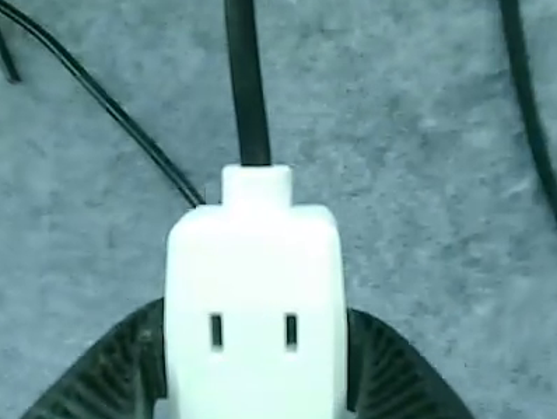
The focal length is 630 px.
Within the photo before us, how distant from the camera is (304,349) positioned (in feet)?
0.350

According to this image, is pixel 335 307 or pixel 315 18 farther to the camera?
pixel 315 18

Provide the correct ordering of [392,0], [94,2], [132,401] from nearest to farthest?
[132,401], [392,0], [94,2]

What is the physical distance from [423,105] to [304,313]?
0.248 feet

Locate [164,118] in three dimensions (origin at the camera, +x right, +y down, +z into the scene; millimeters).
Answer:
(-35, -28, 193)

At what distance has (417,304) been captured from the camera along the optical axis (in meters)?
0.164

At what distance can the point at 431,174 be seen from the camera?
16.0cm

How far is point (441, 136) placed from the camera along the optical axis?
0.519 feet

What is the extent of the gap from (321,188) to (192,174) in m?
0.042

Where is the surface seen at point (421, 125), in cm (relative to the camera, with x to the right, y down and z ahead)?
(3.6, -2.1, 16.0)

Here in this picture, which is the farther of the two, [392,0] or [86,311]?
[86,311]

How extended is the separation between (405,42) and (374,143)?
0.087 ft

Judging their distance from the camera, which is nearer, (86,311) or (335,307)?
(335,307)

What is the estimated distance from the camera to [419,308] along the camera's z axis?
0.164 m

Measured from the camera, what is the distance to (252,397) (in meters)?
0.107

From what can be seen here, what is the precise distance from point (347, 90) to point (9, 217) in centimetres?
13.1

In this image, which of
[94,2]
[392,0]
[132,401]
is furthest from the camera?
[94,2]

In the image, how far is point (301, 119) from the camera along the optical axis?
0.571ft

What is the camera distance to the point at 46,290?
219mm

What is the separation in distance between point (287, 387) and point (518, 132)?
3.38 inches

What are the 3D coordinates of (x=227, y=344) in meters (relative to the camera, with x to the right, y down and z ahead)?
(-0.009, 0.023, 0.109)

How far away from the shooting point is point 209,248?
0.357ft

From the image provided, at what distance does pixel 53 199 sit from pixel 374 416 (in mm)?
154
